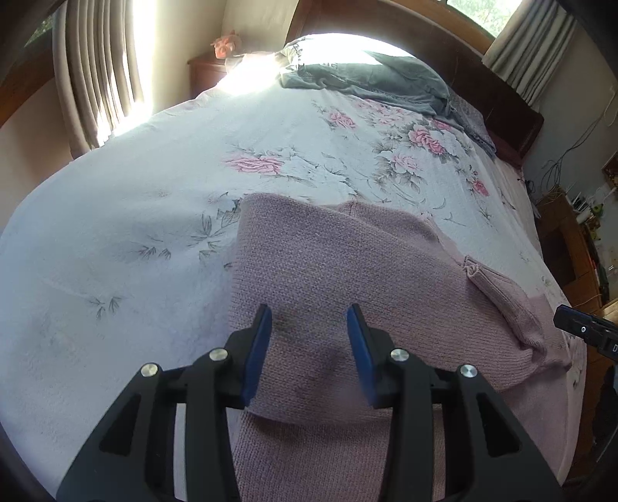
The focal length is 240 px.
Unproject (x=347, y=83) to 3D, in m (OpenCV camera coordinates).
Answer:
(0.135, -0.614, 0.692)

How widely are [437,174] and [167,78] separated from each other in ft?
4.663

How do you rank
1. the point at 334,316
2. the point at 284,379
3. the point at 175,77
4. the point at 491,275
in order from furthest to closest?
the point at 175,77, the point at 491,275, the point at 334,316, the point at 284,379

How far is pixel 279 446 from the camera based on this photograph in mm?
103

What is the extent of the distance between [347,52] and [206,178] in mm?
859

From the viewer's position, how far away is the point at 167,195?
234mm

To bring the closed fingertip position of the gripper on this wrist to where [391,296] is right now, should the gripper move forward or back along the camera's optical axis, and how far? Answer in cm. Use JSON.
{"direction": "forward", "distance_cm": 2.6}

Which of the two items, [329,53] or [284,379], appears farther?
[329,53]

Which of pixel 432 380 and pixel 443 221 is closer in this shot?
pixel 432 380

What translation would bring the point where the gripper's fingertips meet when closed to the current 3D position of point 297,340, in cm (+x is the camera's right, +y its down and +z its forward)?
(-0.7, 1.6, -0.1)

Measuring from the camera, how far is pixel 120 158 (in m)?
0.260

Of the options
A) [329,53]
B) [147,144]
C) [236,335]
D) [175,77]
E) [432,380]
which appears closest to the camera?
[432,380]

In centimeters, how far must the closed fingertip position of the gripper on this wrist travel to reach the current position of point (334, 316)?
1.9

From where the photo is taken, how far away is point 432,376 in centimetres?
7.1

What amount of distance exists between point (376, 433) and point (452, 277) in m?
0.142

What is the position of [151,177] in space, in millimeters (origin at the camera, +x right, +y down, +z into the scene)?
(-212, -101, 253)

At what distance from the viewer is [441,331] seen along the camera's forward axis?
15.3 cm

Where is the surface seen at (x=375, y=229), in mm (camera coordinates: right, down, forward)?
(50, -18, 179)

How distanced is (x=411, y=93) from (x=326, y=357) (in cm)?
105.2

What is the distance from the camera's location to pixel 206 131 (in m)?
0.402

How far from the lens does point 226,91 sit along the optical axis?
538mm

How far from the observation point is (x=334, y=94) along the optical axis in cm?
67.1

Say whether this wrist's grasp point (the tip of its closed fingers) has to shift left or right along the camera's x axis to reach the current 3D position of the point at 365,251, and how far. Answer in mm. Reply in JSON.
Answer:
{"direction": "right", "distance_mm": 40}

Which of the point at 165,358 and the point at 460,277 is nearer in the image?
the point at 165,358

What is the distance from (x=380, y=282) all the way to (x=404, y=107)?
0.888 m

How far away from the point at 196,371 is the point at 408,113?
0.966 metres

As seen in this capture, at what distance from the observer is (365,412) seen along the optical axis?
0.120 m
